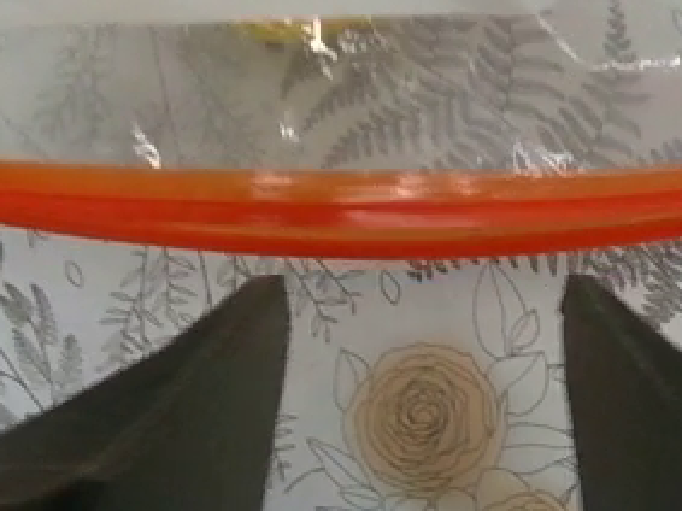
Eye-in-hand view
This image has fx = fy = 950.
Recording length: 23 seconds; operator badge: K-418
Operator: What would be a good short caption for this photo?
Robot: A gripper hovers over clear plastic with a bright edge on a botanical print.
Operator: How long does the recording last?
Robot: 23 seconds
Operator: Give the 3D distance separating the zip strip seen at 454,203 and the spot at 377,136. No need to be exact. Reply in plain English.
Robot: The distance of the zip strip seen at 454,203 from the spot at 377,136 is about 4 in.
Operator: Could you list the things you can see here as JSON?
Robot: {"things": ["glossy orange-red strip", "clear plastic sheet or bag", "white surface with flower and fern print", "two dark gripper fingers"]}
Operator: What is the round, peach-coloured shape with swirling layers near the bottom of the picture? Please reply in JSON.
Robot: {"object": "printed flower"}
